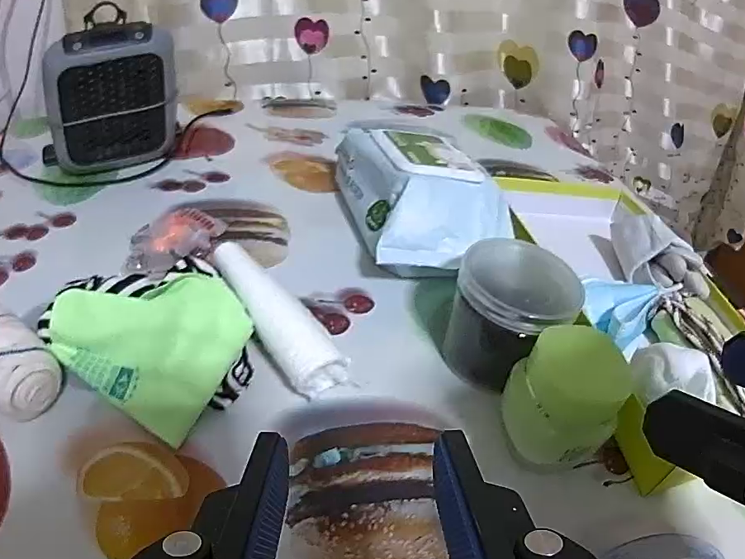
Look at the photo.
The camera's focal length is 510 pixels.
### Which is nearer to the camera, would you say: the wipes pack or the rolled white plastic bag?
The rolled white plastic bag is closer to the camera.

### How much length does the rolled white plastic bag have (cm)?
It measures roughly 10.9 cm.

### how far apart the zebra-striped fabric at pixel (239, 369) and the wipes pack at pixel (416, 191)
I need it in cm.
The distance is about 15.4 cm.

### the rolled white plastic bag, width
I need it in cm.
I'd put it at 3.1 cm.

### Which one is closer to the lens, the lime green folded cloth or the rolled white sock, in this image?
That would be the rolled white sock.

### The zebra-striped fabric or the fruit-and-burger print table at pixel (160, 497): which one is farther away from the camera?
That's the zebra-striped fabric.

